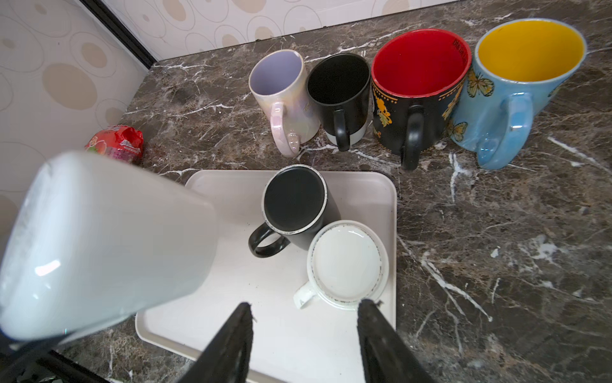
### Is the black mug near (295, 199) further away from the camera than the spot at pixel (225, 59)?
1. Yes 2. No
2

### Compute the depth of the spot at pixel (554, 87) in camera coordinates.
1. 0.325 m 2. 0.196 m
2

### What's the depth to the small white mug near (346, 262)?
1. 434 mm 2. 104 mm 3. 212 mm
3

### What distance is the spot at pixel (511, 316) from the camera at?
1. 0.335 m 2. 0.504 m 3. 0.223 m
3

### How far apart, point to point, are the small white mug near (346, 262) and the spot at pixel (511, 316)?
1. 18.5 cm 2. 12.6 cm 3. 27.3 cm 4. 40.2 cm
1

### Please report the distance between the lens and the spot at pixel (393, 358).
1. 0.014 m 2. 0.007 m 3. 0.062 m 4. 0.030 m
3

